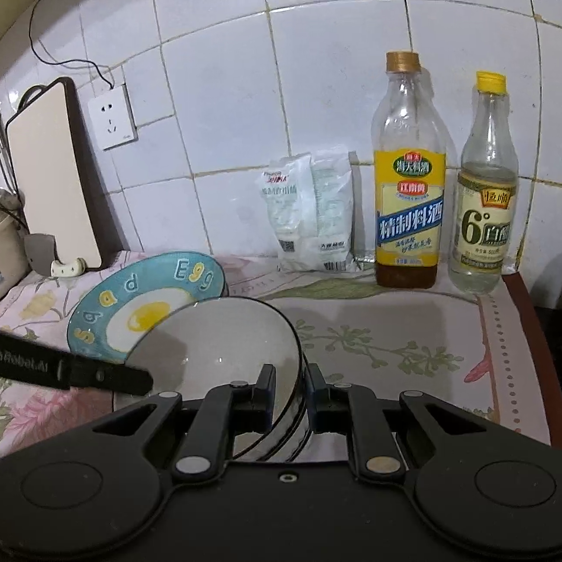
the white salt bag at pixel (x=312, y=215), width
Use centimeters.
About 9.7 cm, judging by the image.
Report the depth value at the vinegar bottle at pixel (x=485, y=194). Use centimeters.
It's roughly 25.4 cm from the lens.
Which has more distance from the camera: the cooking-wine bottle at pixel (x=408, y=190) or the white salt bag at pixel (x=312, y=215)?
The white salt bag sits farther back.
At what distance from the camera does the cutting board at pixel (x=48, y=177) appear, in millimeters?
Close to 437 mm.
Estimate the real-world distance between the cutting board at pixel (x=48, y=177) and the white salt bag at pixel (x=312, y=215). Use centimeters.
About 49.1 cm.
